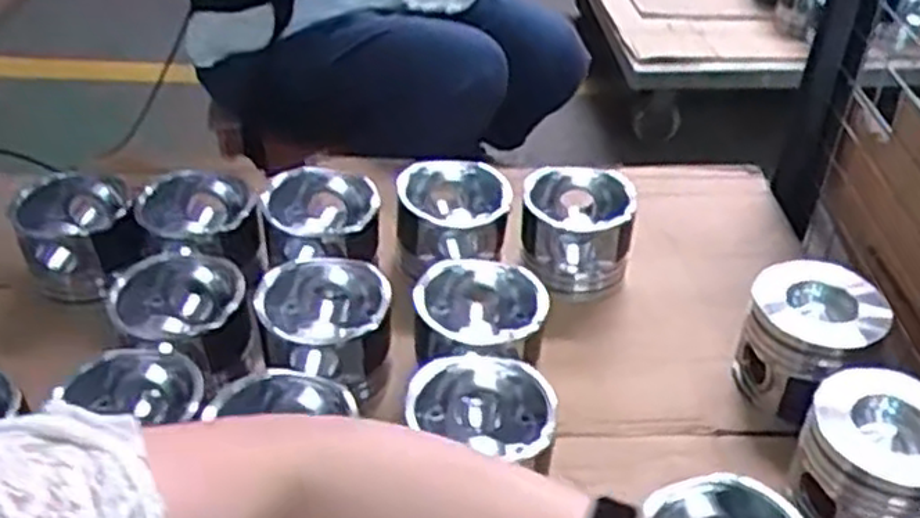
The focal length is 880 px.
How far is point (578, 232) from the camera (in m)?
0.884
